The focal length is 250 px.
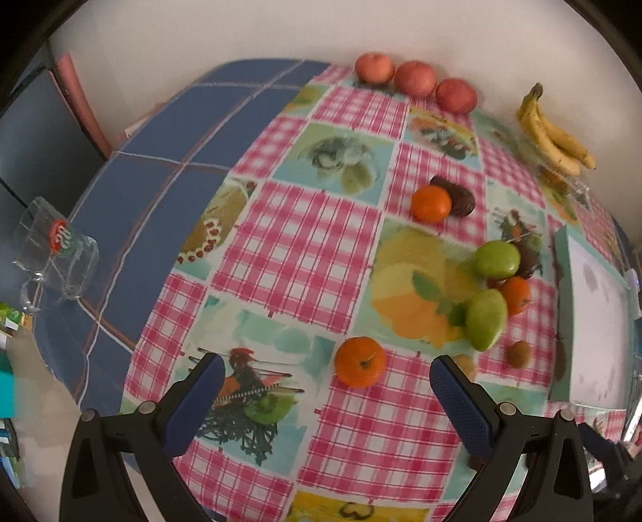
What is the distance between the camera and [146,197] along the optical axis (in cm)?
23.0

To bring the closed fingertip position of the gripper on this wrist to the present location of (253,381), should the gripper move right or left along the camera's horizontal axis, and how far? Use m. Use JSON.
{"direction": "left", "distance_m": 0.053}

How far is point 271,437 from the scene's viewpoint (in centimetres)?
15.2

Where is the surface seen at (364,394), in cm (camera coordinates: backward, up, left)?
(-17.0, -8.4, -3.0)

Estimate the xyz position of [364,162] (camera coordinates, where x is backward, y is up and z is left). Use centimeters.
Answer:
(-25.1, 13.4, -4.4)

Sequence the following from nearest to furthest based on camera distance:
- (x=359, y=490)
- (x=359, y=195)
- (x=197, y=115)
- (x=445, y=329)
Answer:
(x=359, y=490) → (x=445, y=329) → (x=359, y=195) → (x=197, y=115)

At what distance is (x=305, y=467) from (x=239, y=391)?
7.6 cm

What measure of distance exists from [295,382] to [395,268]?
125mm

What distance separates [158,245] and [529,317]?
1.302 feet

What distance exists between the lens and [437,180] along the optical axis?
227mm

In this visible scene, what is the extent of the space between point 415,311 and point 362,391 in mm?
78

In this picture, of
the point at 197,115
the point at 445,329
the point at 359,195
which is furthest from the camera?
the point at 197,115

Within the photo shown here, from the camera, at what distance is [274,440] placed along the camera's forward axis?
151 mm

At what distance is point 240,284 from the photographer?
0.197 m

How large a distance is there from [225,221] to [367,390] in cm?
19.5

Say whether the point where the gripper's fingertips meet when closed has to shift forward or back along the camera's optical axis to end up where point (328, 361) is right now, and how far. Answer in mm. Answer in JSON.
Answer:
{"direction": "forward", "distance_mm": 49}

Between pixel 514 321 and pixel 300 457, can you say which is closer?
pixel 300 457

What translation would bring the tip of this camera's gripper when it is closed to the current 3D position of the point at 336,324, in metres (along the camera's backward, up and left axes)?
(-0.059, 0.002, -0.009)

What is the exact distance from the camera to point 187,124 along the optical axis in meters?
0.282

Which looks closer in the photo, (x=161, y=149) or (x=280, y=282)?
(x=280, y=282)

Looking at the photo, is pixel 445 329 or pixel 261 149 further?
pixel 261 149

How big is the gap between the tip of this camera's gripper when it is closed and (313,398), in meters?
0.063

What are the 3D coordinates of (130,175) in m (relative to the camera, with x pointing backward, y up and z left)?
(-0.245, 0.153, 0.279)

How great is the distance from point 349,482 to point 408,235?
217 millimetres

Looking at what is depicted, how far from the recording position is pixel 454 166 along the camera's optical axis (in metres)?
0.258

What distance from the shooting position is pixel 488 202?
0.797 feet

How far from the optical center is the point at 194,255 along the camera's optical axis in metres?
0.205
